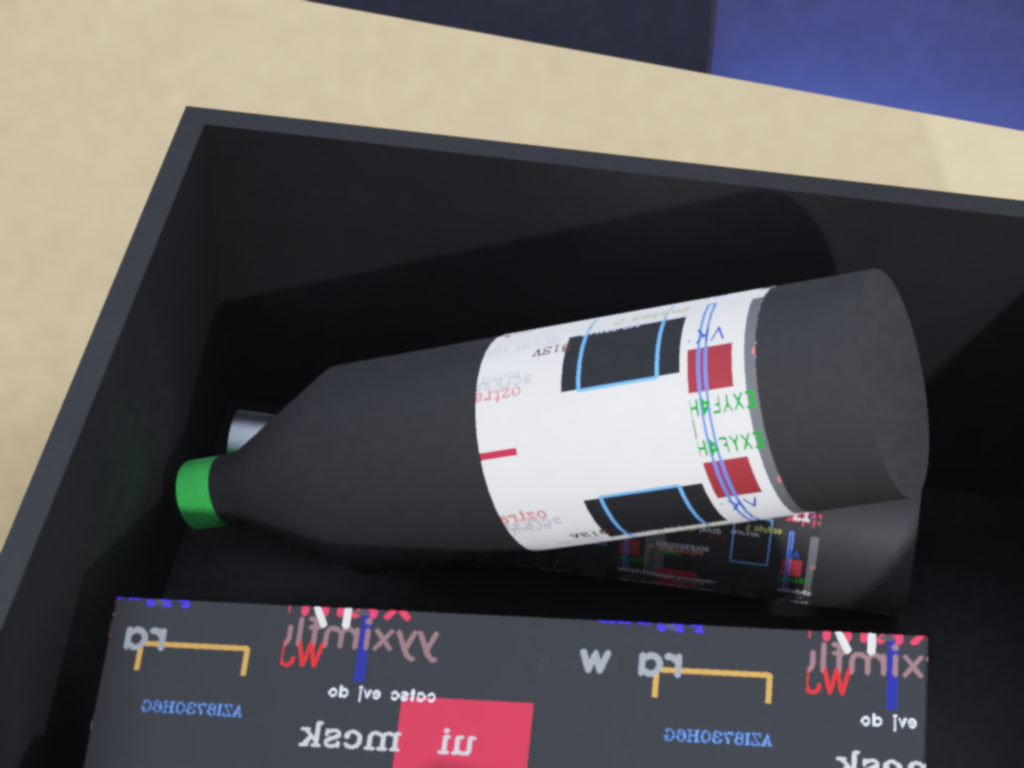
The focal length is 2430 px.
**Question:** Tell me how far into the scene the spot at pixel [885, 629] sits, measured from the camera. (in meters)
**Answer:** Approx. 1.066 m

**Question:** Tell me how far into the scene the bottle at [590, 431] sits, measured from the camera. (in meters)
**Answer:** Approx. 0.923 m

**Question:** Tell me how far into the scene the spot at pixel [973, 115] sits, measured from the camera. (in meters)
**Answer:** Approx. 2.509 m

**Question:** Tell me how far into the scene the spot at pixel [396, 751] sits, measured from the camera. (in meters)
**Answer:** Approx. 0.867 m

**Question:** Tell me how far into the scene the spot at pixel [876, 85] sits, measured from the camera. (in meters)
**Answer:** Approx. 2.543 m

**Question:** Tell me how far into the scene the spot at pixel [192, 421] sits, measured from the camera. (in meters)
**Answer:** Approx. 1.089 m

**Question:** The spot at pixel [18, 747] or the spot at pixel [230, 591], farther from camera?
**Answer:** The spot at pixel [230, 591]

